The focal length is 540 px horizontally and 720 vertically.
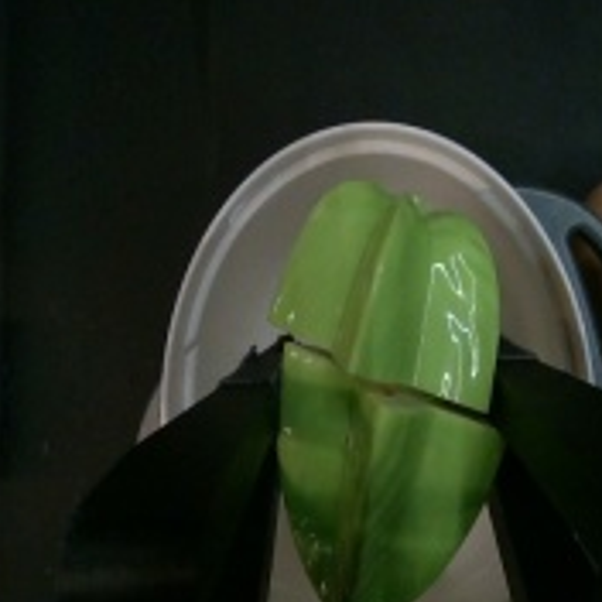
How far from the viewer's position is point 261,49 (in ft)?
0.789

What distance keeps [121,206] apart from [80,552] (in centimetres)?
19.9

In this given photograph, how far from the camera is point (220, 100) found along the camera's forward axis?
0.802 ft

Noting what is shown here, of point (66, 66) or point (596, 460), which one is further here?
point (66, 66)

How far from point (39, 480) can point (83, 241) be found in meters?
0.087

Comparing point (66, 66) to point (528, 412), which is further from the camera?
point (66, 66)

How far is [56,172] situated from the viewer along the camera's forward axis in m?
0.265

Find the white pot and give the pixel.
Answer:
(224, 299)

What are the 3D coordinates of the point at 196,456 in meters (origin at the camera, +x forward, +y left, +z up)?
(0.089, 0.017, -0.019)

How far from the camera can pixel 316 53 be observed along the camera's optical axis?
0.768ft

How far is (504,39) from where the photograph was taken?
21.9cm

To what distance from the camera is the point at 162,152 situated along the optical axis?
25.2 centimetres

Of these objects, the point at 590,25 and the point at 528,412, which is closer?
the point at 528,412

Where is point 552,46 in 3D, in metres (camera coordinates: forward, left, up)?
(0.214, -0.105, 0.080)

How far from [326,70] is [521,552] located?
17.4 cm

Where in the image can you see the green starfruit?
(388, 395)

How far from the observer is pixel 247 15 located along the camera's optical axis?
243 millimetres

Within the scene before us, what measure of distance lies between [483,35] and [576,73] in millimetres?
40

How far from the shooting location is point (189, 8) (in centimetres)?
25.1
